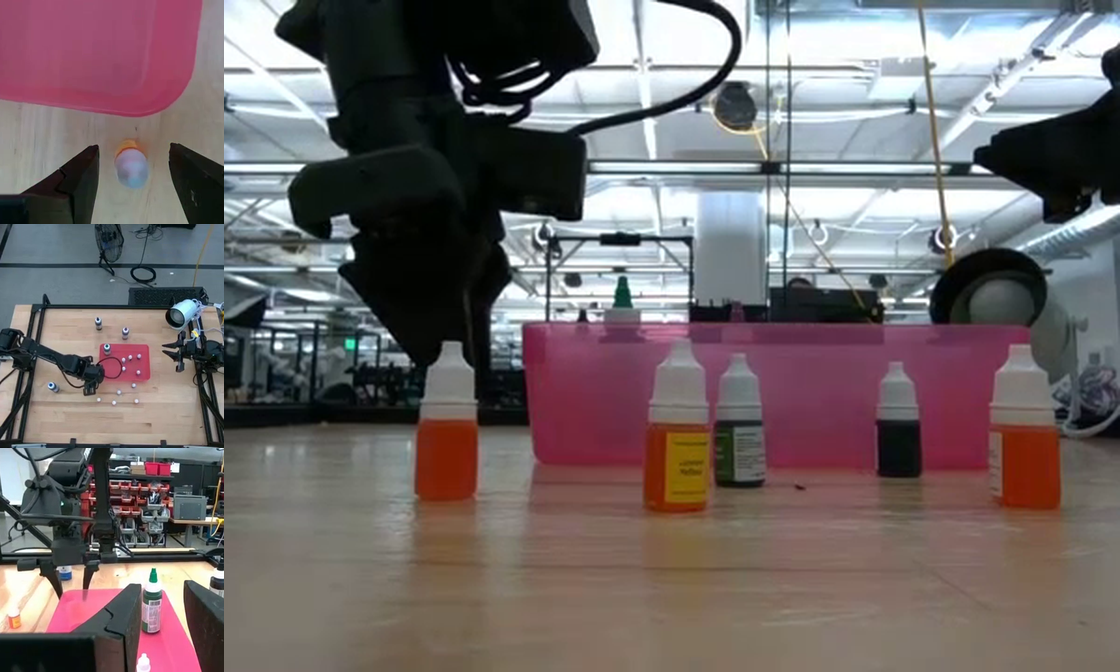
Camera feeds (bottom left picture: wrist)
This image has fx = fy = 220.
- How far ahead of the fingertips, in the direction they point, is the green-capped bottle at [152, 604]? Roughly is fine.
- The approach-axis offset between the TCP and the green-capped bottle at [152, 604] is 22cm.
